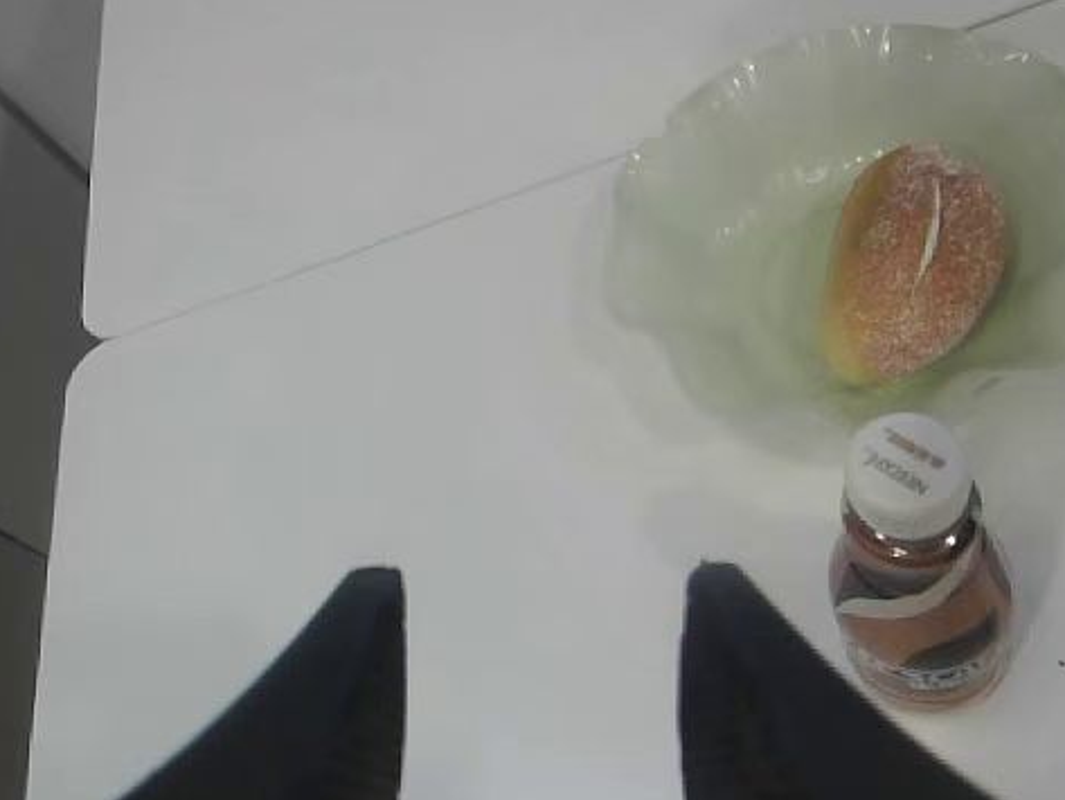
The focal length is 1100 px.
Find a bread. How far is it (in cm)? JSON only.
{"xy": [919, 244], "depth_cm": 44.6}
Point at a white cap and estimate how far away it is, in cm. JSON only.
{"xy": [906, 478], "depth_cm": 29.4}
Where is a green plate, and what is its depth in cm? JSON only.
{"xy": [730, 199], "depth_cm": 54.8}
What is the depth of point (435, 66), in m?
0.702
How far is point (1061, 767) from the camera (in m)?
0.393
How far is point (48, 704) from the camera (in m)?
0.554
